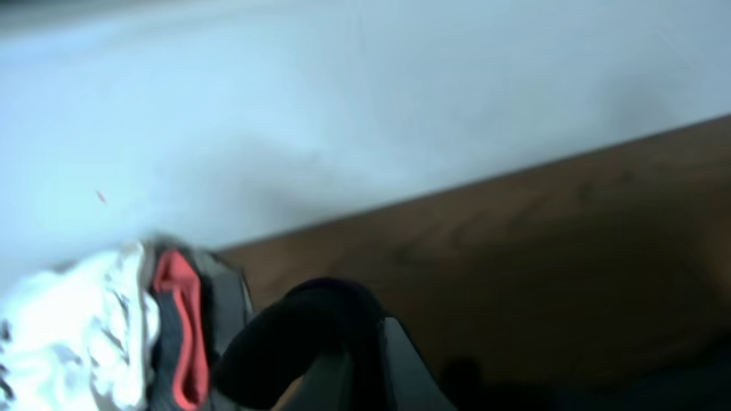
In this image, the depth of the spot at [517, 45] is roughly 18.6 in.
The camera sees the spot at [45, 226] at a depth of 19.2 in.
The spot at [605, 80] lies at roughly 22.3 in from the camera.
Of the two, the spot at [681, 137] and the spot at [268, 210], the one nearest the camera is the spot at [268, 210].
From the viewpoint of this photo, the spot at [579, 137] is 26.0 in away.
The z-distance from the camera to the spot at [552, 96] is 22.1 in.
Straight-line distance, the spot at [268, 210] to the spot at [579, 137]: 21.8 in.
